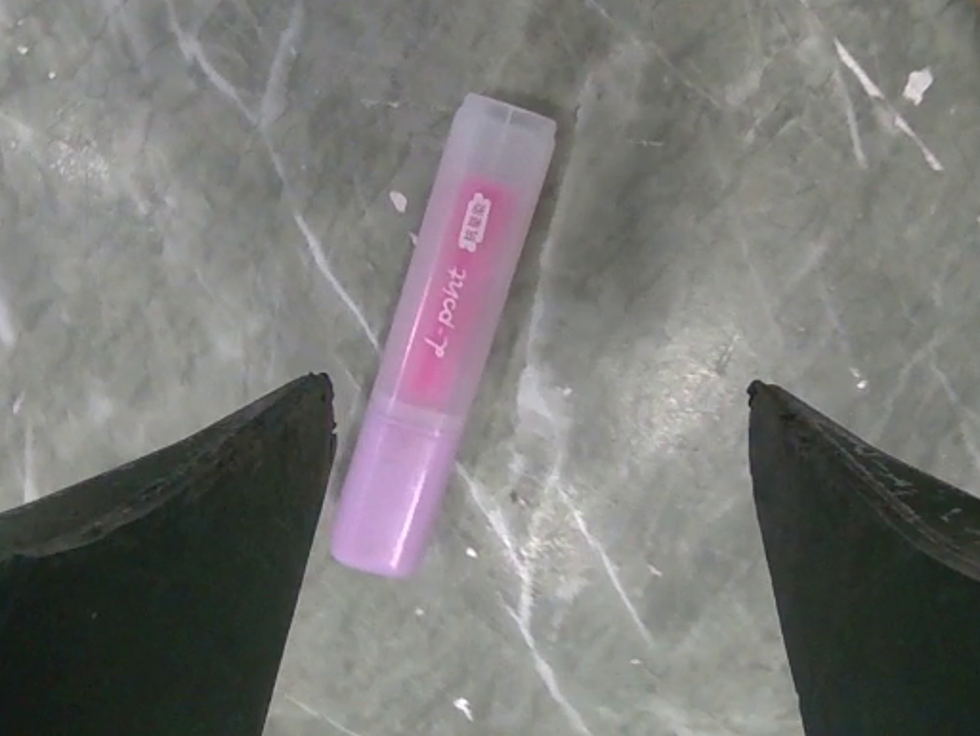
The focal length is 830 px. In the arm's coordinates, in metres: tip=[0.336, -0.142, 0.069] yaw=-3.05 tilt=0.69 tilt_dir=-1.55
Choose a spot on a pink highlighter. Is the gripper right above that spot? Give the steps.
Pink highlighter: pixel (446, 322)
Going straight down, the gripper lands at: (537, 321)
Gap right in the picture ≈ -0.021 m
Gap up in the picture ≈ 0.004 m
Picture right, in the arm's axes = (cos(yaw), sin(yaw)) = (cos(-3.05), sin(-3.05)) = (-0.996, -0.091)
Picture up, in the arm's axes = (-sin(yaw), cos(yaw)) = (0.091, -0.996)
Move = gap right × picture right + gap up × picture up = -0.021 × (-0.996, -0.091) + 0.004 × (0.091, -0.996) = (0.021, -0.002) m
Target = tip + move = (0.336, -0.142) + (0.021, -0.002) = (0.357, -0.144) m
Length of the move = √(0.021² + (-0.002)²) = 0.021 m
Lined up (within 0.02 m)? 0.021 ≥ 0.02, so no
